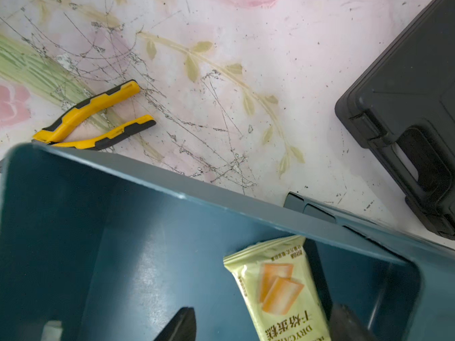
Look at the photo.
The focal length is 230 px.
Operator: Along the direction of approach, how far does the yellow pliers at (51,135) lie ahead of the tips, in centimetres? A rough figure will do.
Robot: 18cm along the approach axis.
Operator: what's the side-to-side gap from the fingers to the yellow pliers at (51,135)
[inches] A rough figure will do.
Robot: Approximately 9in to the left.
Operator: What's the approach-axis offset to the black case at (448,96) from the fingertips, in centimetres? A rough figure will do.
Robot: Close to 21cm.
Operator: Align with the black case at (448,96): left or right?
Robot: Right, as far as I can tell.
